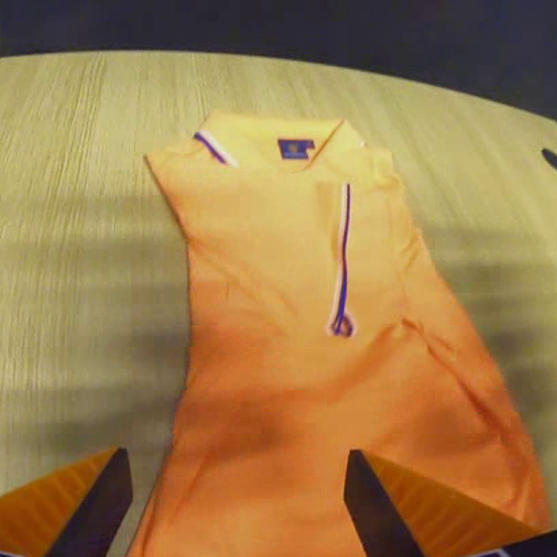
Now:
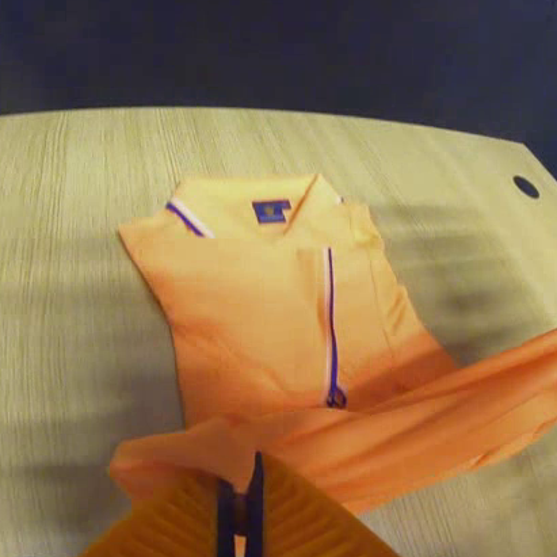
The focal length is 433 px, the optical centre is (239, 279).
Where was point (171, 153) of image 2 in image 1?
[203, 95]
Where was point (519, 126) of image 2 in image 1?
[551, 103]
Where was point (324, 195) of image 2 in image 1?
[348, 139]
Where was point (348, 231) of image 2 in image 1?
[369, 172]
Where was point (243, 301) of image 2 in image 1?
[259, 226]
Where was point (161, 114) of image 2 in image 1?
[197, 60]
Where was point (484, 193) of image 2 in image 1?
[510, 160]
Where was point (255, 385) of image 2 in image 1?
[263, 304]
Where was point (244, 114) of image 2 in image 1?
[278, 64]
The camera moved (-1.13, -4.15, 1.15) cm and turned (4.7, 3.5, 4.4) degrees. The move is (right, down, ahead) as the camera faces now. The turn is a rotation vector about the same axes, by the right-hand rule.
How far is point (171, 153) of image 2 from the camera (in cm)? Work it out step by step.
Match in image 1: (203, 95)
Lens distortion: too large to triangulate
Depth: about 47.9 cm
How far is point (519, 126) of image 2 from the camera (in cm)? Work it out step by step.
Match in image 1: (551, 103)
Lens distortion: too large to triangulate
Depth: about 58.2 cm
